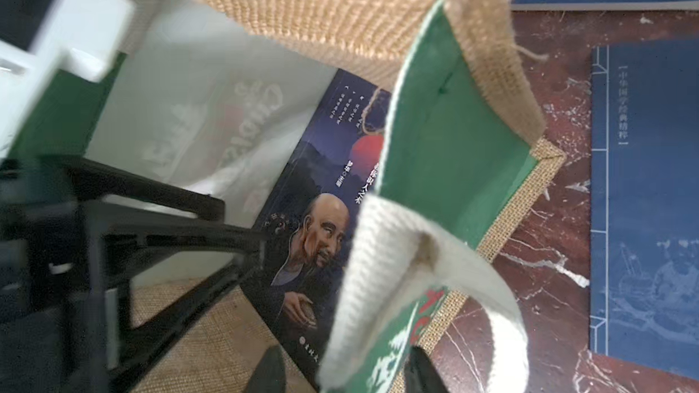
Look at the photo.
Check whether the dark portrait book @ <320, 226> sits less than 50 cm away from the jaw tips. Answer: Yes
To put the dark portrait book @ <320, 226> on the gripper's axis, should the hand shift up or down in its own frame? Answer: Down
